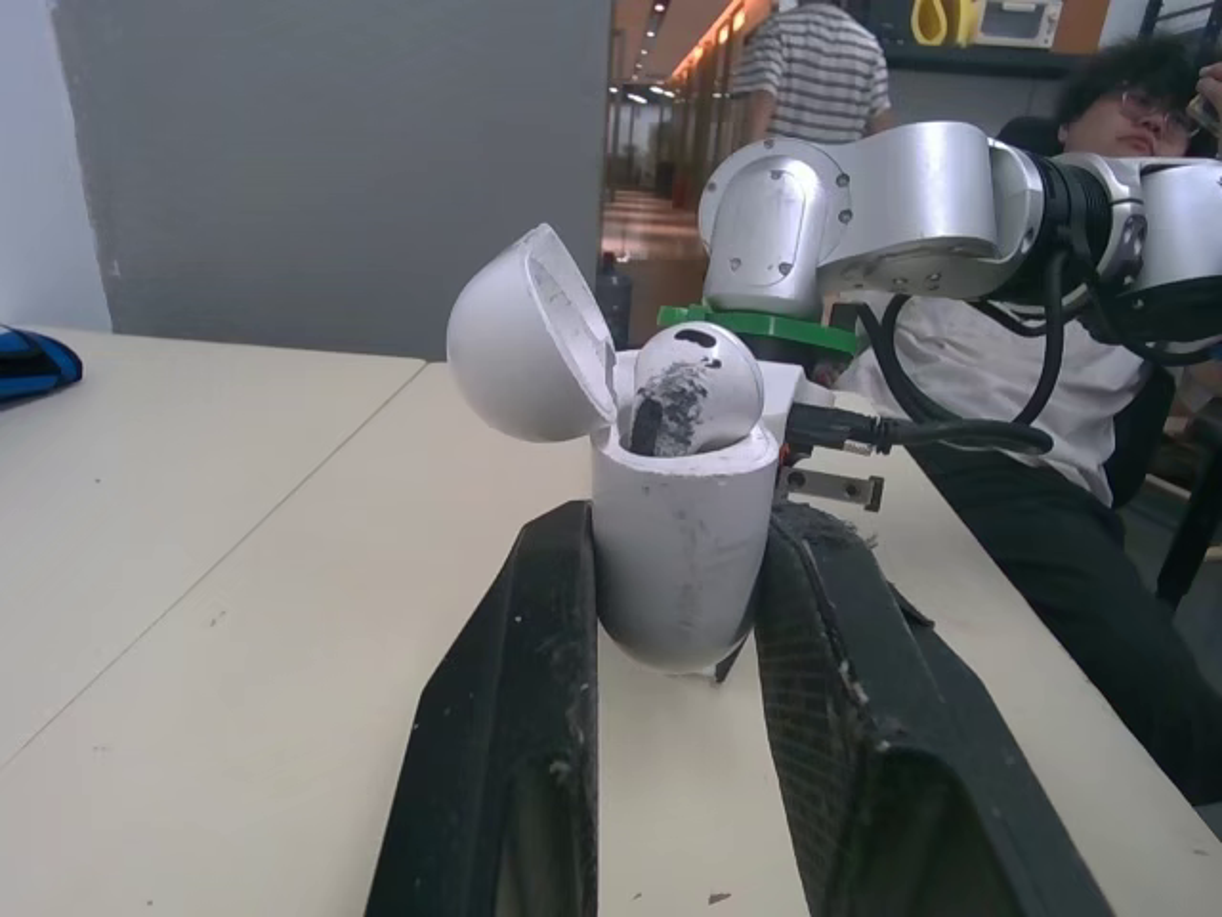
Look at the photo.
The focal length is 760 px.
The real-world width of the white earbud at pixel 697,402 is close to 1.4 cm.
